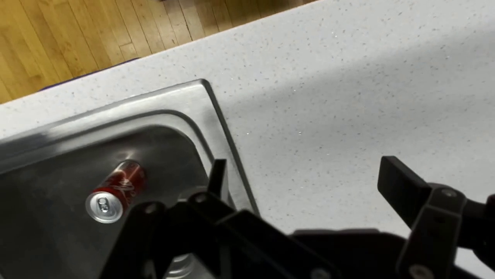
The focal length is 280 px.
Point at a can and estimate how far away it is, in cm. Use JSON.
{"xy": [110, 198], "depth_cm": 41.3}
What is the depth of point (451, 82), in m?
0.340
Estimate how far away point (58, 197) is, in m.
0.524
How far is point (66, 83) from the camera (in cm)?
33.9
